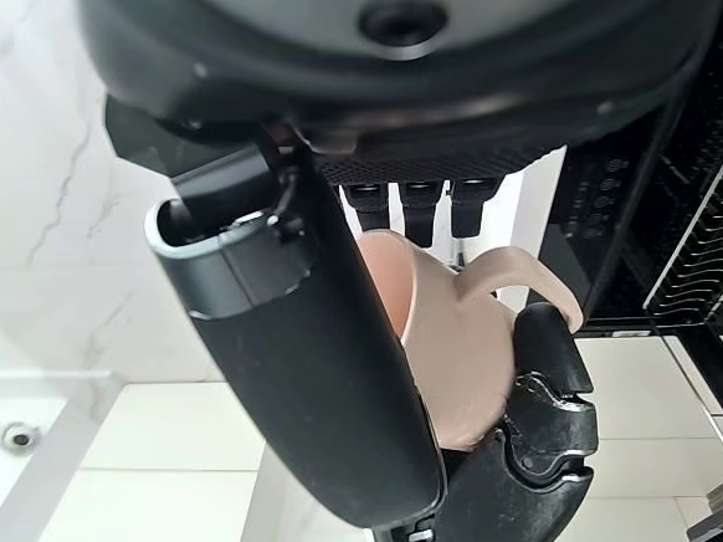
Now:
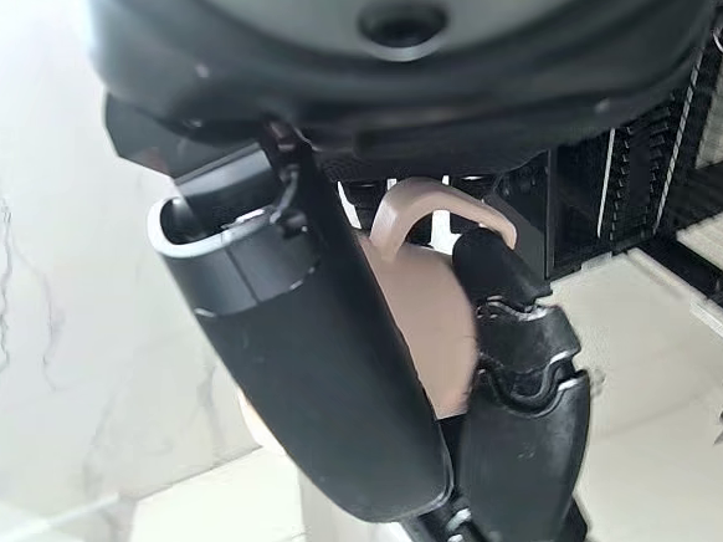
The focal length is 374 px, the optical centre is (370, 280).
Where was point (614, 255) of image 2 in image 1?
[650, 335]
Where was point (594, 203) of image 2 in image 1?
[653, 271]
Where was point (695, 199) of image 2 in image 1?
out of view
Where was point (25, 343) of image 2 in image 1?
[78, 212]
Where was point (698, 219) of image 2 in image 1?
out of view
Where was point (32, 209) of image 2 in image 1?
hidden
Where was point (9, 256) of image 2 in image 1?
[89, 129]
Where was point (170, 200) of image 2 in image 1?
on the gripper
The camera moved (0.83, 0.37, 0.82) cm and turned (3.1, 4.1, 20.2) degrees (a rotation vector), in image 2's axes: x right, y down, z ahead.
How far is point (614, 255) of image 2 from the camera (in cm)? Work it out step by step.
In image 1: (650, 335)
Lens distortion: small
Corrected for the turn = (650, 335) rotated by (-3.1, -4.1, -20.2) degrees = (616, 261)
Parallax in y = 261 - 255 = 6 px, too small to triangulate
Estimated depth ≈ 64.4 cm
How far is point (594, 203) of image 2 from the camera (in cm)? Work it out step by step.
In image 1: (653, 271)
Lens distortion: small
Corrected for the turn = (653, 271) rotated by (-3.1, -4.1, -20.2) degrees = (596, 203)
Parallax in x = 596 - 594 = 2 px, too small to triangulate
Estimated depth ≈ 56.0 cm
